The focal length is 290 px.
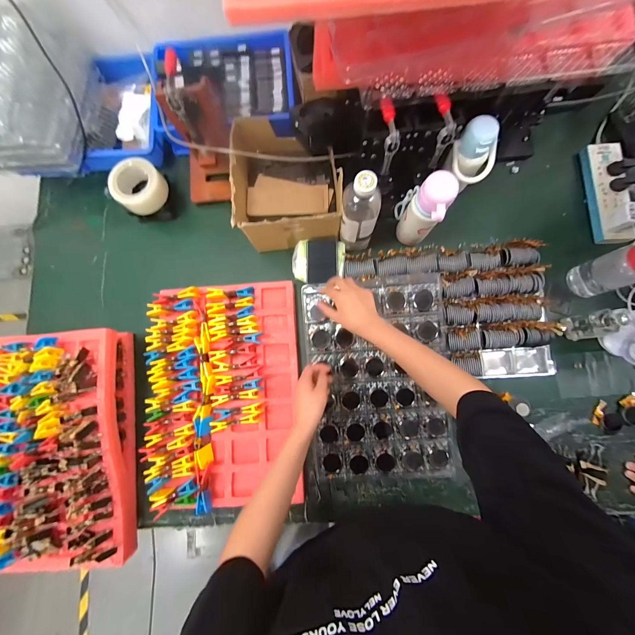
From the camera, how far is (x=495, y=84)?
1.490 feet

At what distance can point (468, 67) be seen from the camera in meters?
0.458

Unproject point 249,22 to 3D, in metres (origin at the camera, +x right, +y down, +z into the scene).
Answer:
(-0.088, -0.385, 0.377)

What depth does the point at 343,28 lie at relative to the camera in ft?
1.497

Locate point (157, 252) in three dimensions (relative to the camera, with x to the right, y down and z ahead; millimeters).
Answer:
(-433, -175, 782)

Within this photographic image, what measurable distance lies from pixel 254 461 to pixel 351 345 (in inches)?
13.58

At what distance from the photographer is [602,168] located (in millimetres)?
704

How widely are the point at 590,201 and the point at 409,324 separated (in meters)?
0.569

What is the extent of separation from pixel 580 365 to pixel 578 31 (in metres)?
0.633

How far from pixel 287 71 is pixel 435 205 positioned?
539 mm

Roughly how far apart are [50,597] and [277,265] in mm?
1985

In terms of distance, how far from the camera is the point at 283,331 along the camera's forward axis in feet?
2.315

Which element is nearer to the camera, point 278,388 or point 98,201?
point 278,388

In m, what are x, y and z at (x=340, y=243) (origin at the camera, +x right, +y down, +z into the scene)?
(0.055, -0.179, 0.699)

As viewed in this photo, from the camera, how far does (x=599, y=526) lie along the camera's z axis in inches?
8.83

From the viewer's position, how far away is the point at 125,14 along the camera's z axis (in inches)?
26.82

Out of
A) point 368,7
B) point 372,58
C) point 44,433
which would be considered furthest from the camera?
point 44,433

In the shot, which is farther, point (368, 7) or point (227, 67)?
point (227, 67)

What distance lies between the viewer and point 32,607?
4.591 ft

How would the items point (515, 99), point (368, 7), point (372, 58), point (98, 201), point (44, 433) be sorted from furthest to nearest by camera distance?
point (98, 201) → point (515, 99) → point (44, 433) → point (372, 58) → point (368, 7)

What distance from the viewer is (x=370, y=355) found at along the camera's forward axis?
25.38 inches

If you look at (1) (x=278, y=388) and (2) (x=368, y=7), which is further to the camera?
(1) (x=278, y=388)

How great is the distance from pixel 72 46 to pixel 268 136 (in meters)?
0.518
